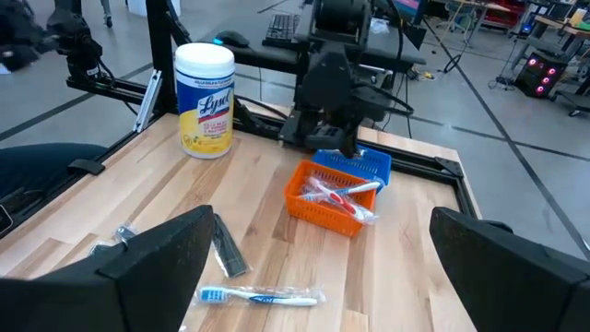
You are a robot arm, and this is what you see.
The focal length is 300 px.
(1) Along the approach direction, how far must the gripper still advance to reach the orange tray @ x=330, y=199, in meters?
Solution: Approximately 0.378m.
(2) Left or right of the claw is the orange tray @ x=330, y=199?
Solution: Right.
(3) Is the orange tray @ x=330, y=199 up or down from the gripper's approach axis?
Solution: Down.
